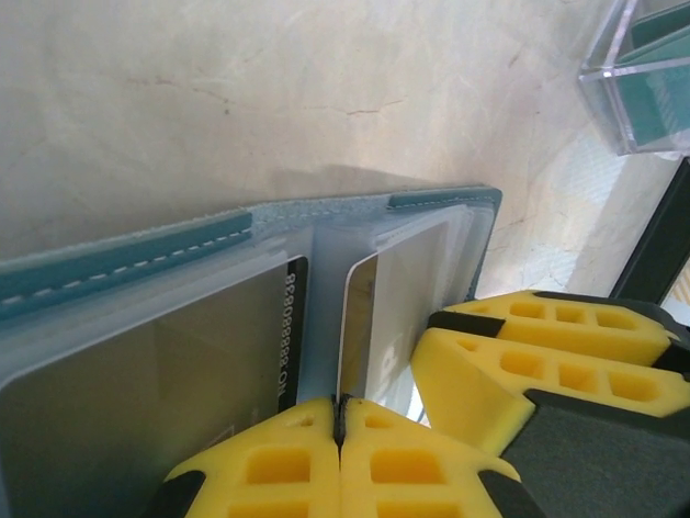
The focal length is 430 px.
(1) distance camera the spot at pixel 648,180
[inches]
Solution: Around 13.3 inches.
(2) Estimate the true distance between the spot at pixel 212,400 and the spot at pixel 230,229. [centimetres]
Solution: Around 3.0 centimetres.
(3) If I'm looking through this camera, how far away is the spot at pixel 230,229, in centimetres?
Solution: It's 7.3 centimetres away.
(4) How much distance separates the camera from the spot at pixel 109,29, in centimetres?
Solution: I'd estimate 5.2 centimetres.
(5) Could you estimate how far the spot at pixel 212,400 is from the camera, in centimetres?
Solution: About 7.4 centimetres.
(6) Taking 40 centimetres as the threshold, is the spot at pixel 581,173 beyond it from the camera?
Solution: nope
